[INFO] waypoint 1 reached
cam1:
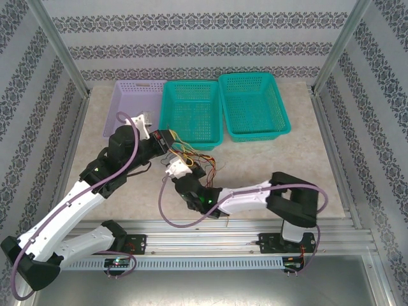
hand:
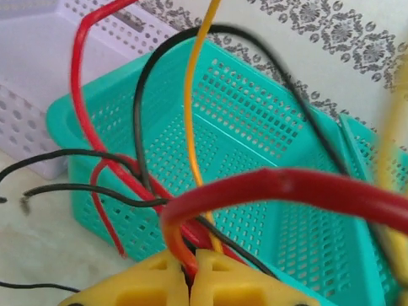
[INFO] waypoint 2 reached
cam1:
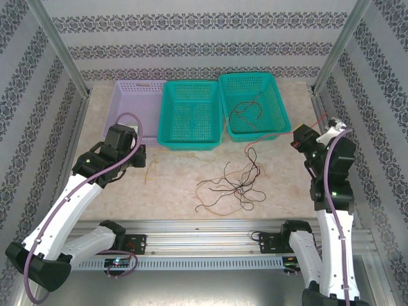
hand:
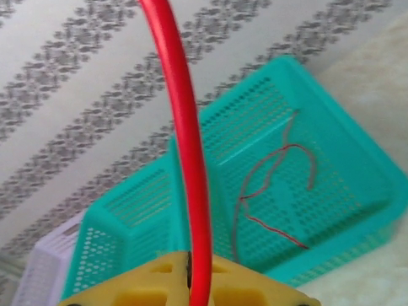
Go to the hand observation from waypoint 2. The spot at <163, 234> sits sixty-five centimetres from the camera.
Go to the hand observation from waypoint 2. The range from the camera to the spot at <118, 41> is fifty-seven centimetres.
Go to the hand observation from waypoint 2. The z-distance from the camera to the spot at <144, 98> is sixty-four centimetres.
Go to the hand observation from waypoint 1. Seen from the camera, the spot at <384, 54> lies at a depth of fifty-two centimetres.
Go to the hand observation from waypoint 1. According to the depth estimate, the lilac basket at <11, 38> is forty-three centimetres from the camera.
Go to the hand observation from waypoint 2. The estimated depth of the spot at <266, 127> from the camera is sixty-one centimetres.
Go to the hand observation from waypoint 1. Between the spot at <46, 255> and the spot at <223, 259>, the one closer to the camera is the spot at <223, 259>.
